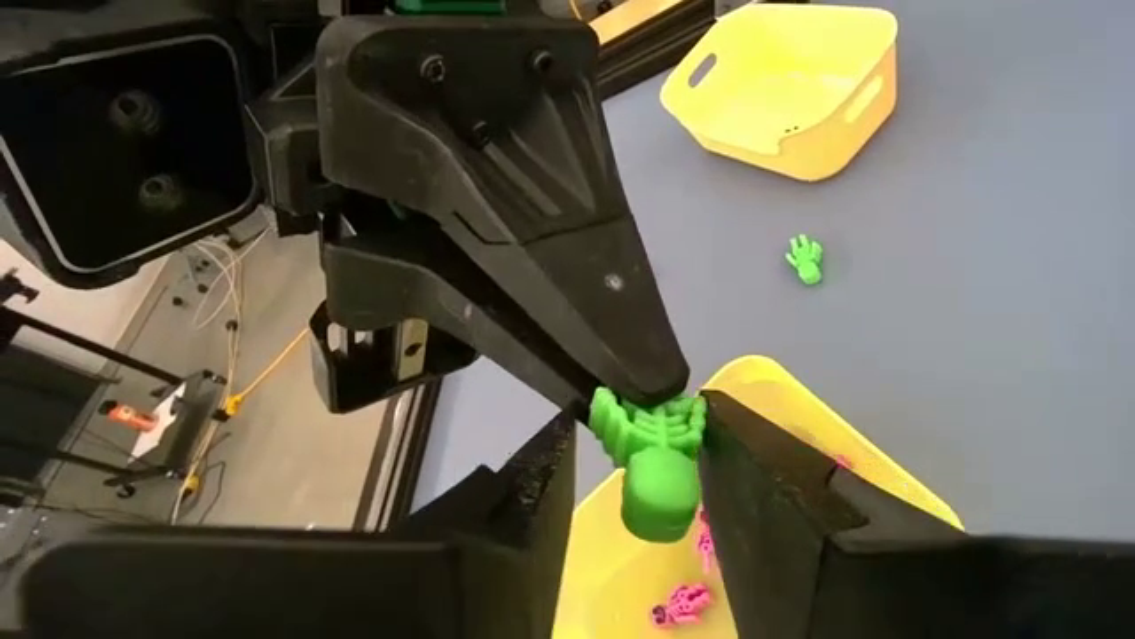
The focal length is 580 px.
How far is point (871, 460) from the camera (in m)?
0.239
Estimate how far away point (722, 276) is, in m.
0.398
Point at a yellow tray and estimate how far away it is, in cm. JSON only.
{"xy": [777, 91], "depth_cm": 45.0}
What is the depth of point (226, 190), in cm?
13.0
